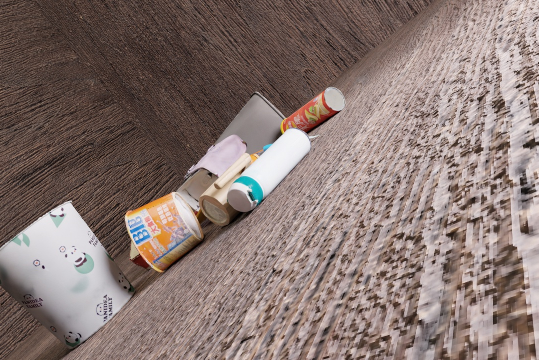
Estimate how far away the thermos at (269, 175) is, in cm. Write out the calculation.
Edges: (232, 206), (305, 133)
Actual size across the line of sight ≈ 20.4 cm
Apparent size = √((305 − 232)² + (206 − 133)²) = 103 px
Focal length ≈ 460 px
Distance from the camera = focal length × actual size ÷ apparent size = 460 × 20.4 ÷ 103 = 91.1 cm
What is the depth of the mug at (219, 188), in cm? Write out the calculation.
Edges: (252, 159), (201, 210)
Actual size across the line of sight ≈ 14.5 cm
Apparent size = √((252 − 201)² + (210 − 159)²) = 72 px
Distance from the camera = focal length × actual size ÷ apparent size = 460 × 14.5 ÷ 72 = 92.6 cm
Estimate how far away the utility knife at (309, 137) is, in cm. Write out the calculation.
Edges: (262, 148), (319, 135)
Actual size across the line of sight ≈ 14.7 cm
Apparent size = √((319 − 262)² + (148 − 135)²) = 58 px
Distance from the camera = focal length × actual size ÷ apparent size = 460 × 14.7 ÷ 58 = 116.6 cm
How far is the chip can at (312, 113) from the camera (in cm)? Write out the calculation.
Edges: (282, 133), (340, 91)
Actual size across the line of sight ≈ 20.4 cm
Apparent size = √((340 − 282)² + (133 − 91)²) = 72 px
Distance from the camera = focal length × actual size ÷ apparent size = 460 × 20.4 ÷ 72 = 130.3 cm
